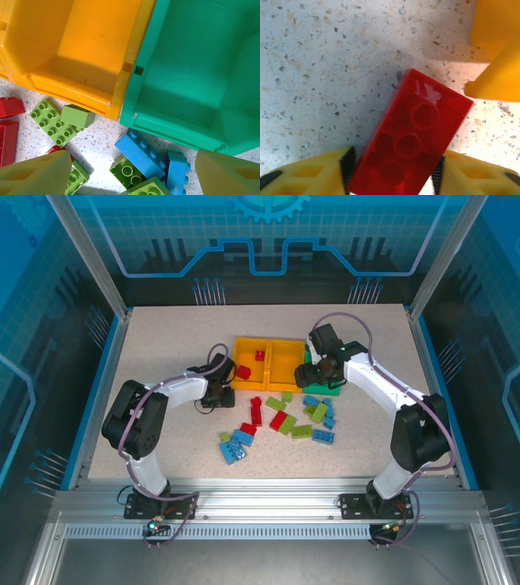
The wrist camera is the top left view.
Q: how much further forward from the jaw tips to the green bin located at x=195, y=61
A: Projected onto the approach axis, the distance from the fingertips to the green bin located at x=195, y=61 comes to 13.0 centimeters.
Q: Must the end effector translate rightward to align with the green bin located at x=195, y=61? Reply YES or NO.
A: YES.
